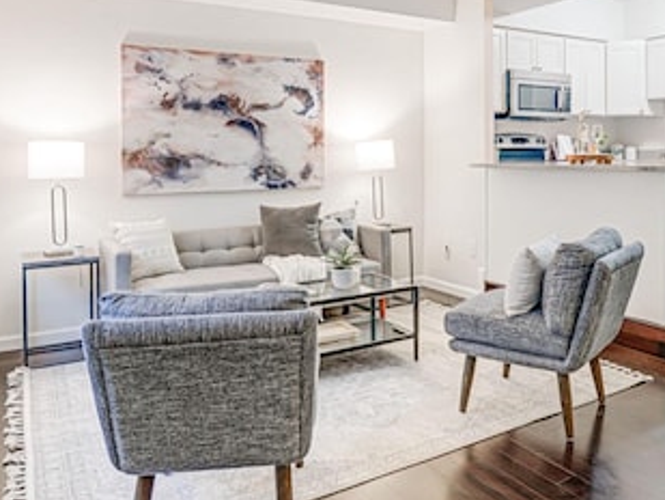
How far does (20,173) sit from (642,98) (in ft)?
19.1

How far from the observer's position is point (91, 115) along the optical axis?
4490mm

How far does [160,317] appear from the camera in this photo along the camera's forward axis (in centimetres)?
196

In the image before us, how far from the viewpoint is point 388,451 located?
2760 millimetres

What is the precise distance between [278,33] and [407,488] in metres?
3.74

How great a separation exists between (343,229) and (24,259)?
7.13 ft

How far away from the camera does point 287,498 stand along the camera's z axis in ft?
6.96

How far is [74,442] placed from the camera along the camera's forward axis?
9.77 feet

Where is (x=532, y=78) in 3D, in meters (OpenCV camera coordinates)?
(1.87, -1.60, 5.67)

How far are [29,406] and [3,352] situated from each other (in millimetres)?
1085

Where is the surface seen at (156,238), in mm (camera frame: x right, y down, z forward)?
(-1140, -96, 4326)

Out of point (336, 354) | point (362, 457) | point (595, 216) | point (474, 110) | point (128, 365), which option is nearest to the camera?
point (128, 365)

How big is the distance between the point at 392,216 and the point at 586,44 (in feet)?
9.47

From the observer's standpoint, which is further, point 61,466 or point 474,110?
point 474,110

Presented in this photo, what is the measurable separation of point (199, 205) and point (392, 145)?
166cm

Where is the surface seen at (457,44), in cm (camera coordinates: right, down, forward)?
(109, -179, 531)

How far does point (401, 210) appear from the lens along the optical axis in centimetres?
580

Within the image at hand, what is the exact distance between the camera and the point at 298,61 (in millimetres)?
5092

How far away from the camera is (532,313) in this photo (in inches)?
116

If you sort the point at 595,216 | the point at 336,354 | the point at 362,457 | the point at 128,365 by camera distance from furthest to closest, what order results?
the point at 595,216 → the point at 336,354 → the point at 362,457 → the point at 128,365

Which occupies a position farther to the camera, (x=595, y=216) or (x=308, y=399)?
(x=595, y=216)

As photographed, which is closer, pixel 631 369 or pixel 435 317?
pixel 631 369

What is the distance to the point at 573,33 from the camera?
6.28 metres
